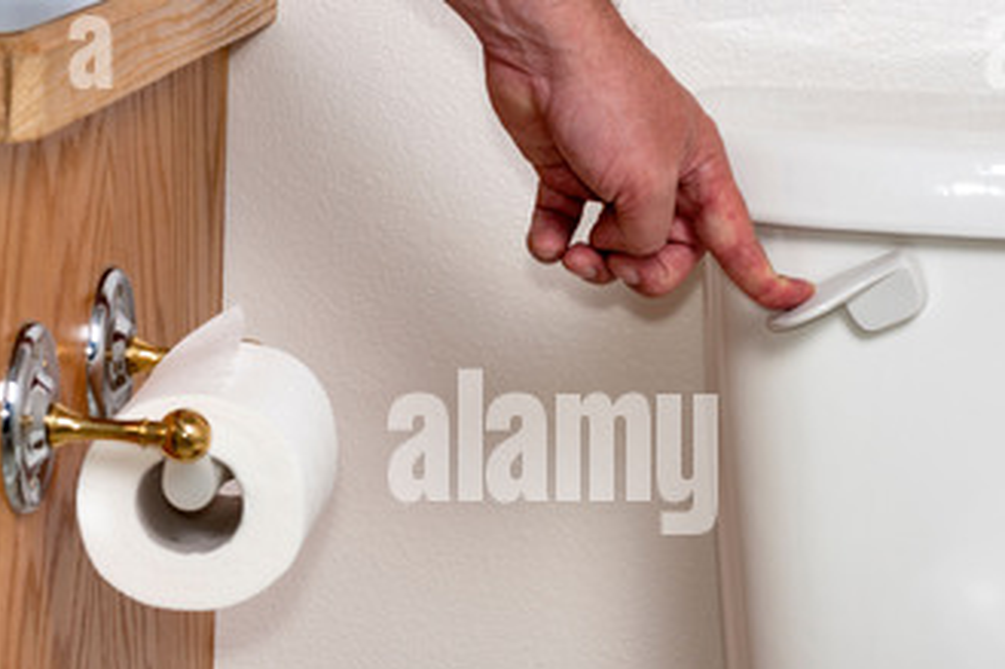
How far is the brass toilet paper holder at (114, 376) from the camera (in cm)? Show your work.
Endpoints: (2, 489), (208, 422)
True size ≈ 10.2 cm
Apparent size = sqrt((208 - 2)^2 + (489 - 422)^2) = 217 px
Focal length ≈ 3150 px
Distance = focal length * true size / apparent size = 3150 * 10.2 / 217 = 148.1 cm
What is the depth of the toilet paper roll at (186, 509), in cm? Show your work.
Endpoints: (308, 366), (112, 587)
True size ≈ 14.2 cm
Apparent size = sqrt((308 - 112)^2 + (587 - 366)^2) = 295 px
Distance = focal length * true size / apparent size = 3150 * 14.2 / 295 = 151.6 cm
